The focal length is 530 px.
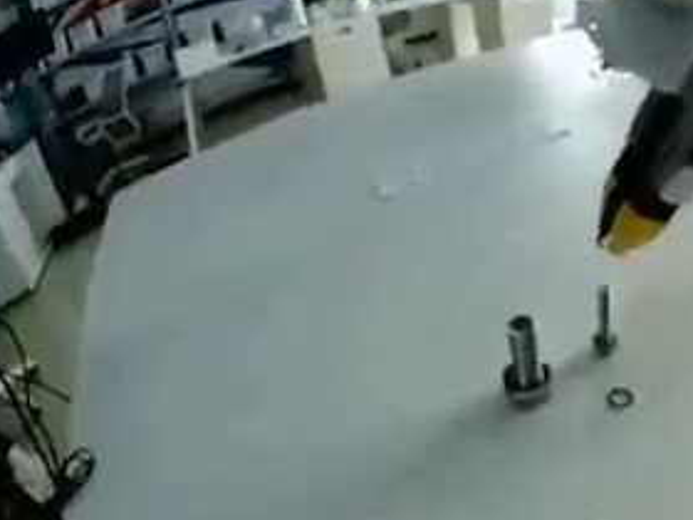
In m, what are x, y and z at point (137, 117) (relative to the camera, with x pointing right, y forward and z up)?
(-1.944, 4.357, 1.254)

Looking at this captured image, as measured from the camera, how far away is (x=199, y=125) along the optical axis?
4977mm

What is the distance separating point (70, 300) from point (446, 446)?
2.96m

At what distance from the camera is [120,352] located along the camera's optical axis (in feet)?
1.87

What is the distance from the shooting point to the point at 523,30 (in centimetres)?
327.7

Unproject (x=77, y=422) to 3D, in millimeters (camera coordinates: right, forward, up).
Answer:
(-297, 489, -157)

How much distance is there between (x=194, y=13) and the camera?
4772 mm

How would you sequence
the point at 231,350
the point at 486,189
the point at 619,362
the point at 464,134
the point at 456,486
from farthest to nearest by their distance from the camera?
the point at 464,134, the point at 486,189, the point at 231,350, the point at 619,362, the point at 456,486

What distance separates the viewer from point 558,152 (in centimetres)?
65.6

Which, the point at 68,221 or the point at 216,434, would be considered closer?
the point at 216,434

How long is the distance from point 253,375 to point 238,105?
5.07 meters

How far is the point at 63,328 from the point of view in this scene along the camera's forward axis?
2.51m

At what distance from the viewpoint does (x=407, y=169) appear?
28.80 inches

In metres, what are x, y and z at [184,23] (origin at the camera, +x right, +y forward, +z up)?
(-1.776, 4.786, 2.334)

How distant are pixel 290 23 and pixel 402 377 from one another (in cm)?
321.5

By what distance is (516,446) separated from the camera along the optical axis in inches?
12.34

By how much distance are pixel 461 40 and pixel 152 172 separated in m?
2.61

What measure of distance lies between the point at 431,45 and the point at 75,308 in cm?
383.9

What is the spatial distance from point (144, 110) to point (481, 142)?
15.503ft

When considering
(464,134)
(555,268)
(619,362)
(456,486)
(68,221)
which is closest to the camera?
(456,486)

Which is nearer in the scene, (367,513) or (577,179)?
(367,513)

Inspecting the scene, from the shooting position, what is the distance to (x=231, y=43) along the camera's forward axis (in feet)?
10.17

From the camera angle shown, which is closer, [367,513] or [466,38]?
[367,513]
